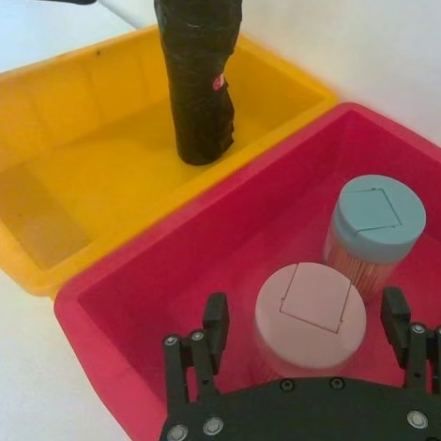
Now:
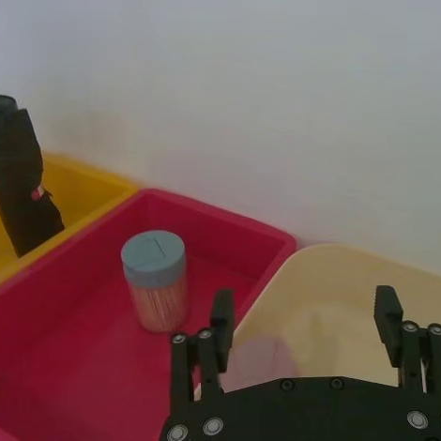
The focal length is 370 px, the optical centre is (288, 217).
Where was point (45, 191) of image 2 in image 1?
[224, 81]
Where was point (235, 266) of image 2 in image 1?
out of view
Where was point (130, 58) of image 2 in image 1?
out of view
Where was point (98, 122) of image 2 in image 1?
out of view
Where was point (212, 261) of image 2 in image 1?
hidden
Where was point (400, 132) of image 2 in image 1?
out of view
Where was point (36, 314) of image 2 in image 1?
[207, 249]
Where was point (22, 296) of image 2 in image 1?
[200, 227]
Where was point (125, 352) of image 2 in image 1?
hidden
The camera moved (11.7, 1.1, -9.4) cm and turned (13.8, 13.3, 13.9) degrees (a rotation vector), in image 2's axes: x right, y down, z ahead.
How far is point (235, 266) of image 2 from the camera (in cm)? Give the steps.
Same point in image 1: out of view, so can't triangulate
Depth ≈ 39.0 cm
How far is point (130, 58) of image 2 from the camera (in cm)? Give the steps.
Same point in image 1: out of view, so can't triangulate
Depth ≈ 34.7 cm
